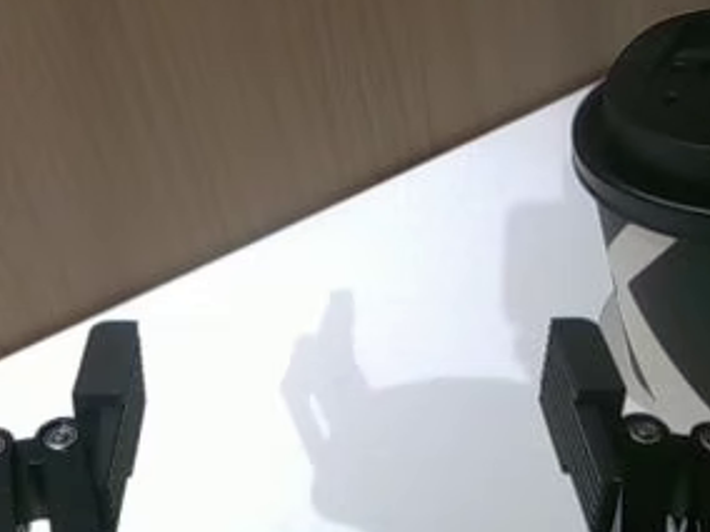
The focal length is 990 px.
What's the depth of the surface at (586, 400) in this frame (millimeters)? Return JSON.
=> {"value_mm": 163}
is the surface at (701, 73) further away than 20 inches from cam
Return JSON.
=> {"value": false}
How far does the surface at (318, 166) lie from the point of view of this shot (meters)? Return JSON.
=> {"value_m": 0.433}
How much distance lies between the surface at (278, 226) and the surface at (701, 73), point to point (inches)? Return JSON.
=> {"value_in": 8.7}
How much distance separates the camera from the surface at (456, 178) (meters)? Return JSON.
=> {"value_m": 0.438}
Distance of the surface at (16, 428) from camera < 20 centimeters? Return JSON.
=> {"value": false}
